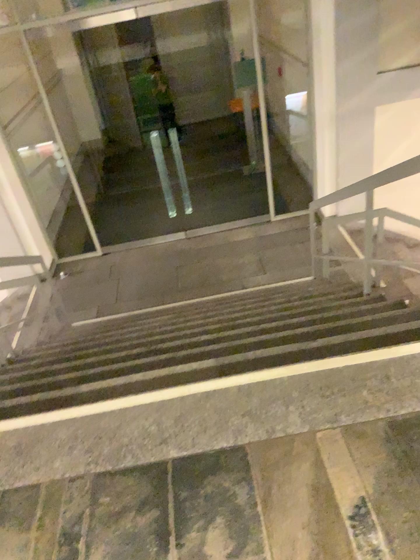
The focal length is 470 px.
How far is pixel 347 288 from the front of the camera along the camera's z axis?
3.59 meters

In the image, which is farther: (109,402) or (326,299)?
(326,299)

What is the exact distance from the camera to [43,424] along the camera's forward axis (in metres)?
1.84

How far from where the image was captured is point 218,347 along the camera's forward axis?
8.33ft

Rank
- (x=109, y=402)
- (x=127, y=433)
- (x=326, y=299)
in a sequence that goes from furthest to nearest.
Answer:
(x=326, y=299) > (x=109, y=402) > (x=127, y=433)

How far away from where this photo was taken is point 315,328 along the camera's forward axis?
8.23 feet

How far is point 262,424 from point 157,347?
1.30 metres

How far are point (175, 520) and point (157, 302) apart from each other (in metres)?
3.50

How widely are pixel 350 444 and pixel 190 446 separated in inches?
21.6

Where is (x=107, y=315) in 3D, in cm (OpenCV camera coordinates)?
(-102, 41, 468)

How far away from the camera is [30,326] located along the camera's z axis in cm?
486

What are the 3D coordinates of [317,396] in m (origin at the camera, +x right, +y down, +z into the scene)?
(0.41, 0.46, 1.74)

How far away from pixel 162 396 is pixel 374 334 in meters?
1.03

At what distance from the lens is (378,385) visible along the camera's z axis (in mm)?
1733

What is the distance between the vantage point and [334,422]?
1.63 meters

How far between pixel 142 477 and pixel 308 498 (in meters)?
0.56

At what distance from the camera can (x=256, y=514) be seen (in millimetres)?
1413

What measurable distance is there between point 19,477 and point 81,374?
35.6 inches

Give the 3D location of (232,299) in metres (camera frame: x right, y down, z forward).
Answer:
(0.21, 0.23, 4.24)

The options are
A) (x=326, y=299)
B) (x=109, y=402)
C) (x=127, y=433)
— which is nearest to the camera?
(x=127, y=433)

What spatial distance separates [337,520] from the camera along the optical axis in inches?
53.6
